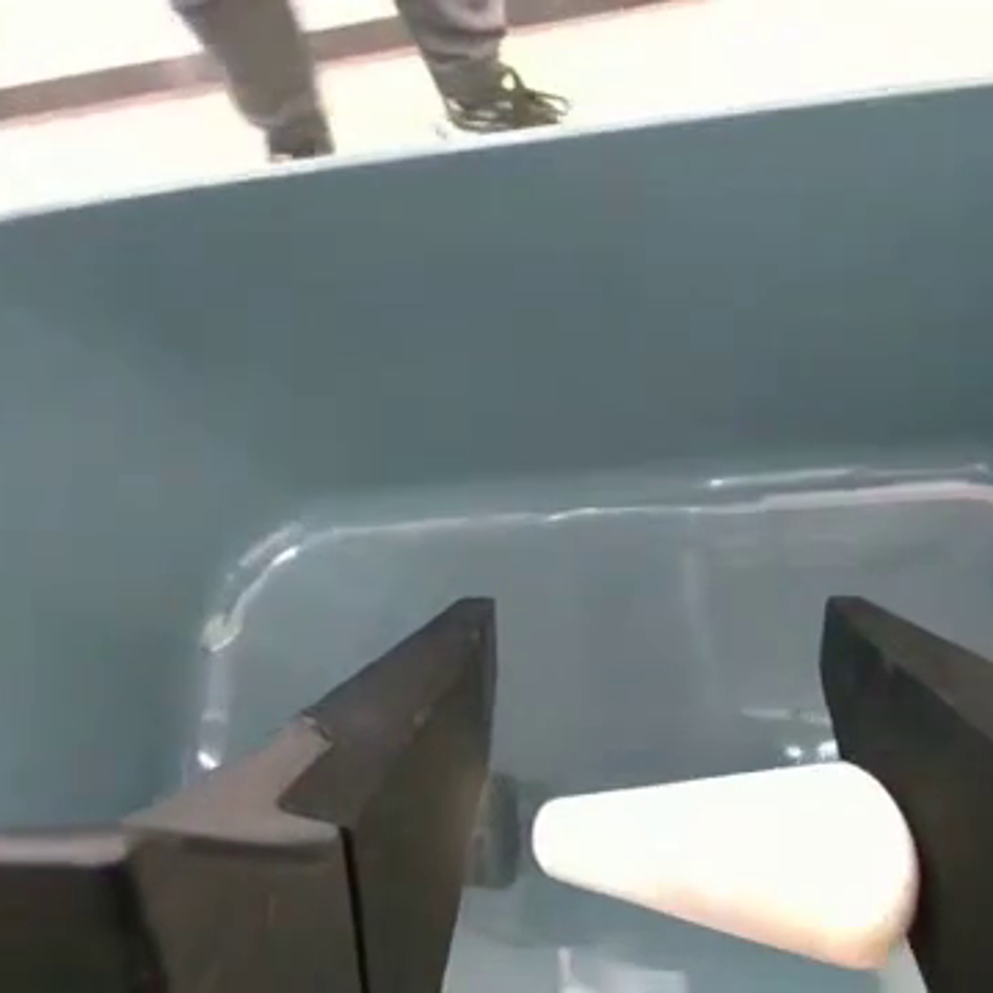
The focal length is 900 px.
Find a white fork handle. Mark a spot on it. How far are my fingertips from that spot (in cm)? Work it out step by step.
Where the fingertips would meet: at (684, 644), depth ≈ 10.9 cm
White fork handle: at (726, 853), depth ≈ 8.5 cm
Ahead = object depth - fingertip depth = 8.5 - 10.9 = -2.4 cm
Right of the fingertips ≈ 0.2 cm
Down from the fingertips ≈ 1.6 cm
Distance = sqrt(ahead^2 + right^2 + down^2) = sqrt((-2.4)^2 + 0.2^2 + 1.6^2) = 2.9 cm
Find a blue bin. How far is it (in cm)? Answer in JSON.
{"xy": [630, 362], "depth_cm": 19.2}
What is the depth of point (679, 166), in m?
0.144
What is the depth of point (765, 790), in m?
0.088
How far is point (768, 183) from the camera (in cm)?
14.7
